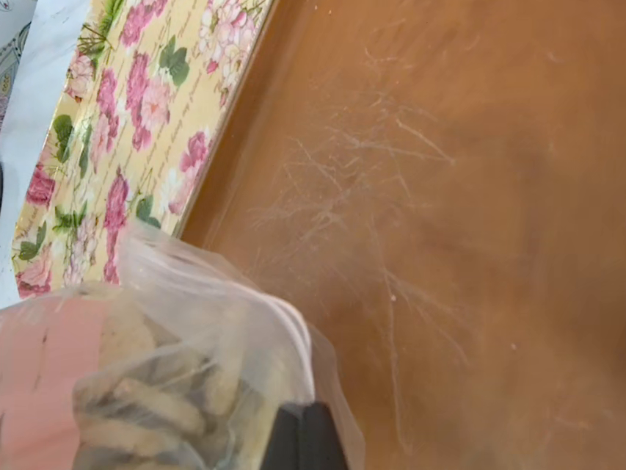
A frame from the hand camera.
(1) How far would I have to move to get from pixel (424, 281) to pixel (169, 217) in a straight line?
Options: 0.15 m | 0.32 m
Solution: 0.15 m
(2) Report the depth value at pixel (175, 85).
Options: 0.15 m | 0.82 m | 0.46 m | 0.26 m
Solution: 0.26 m
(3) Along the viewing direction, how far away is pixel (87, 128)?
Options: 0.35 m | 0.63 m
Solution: 0.35 m
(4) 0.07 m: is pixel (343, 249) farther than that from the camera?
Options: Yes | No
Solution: Yes
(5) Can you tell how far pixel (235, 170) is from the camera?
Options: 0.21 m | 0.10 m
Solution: 0.21 m
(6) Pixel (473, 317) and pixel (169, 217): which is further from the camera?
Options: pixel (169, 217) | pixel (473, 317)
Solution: pixel (169, 217)
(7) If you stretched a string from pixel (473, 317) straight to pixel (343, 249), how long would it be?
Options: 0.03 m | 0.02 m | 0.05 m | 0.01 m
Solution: 0.05 m
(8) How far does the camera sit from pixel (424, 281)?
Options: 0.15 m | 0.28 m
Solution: 0.15 m
